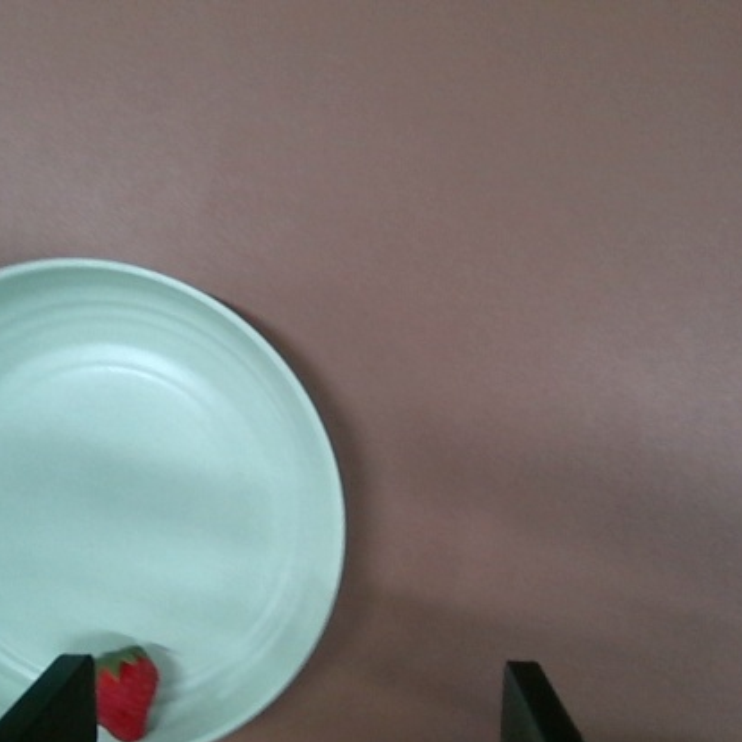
Pulling a blind down over this picture from the top, which disappears first: the red strawberry seen at 126,671 or the plate itself seen at 84,465?
The plate itself

Reading the image from its top edge downward, does the plate itself seen at 84,465 come after the red strawberry seen at 126,671?
No

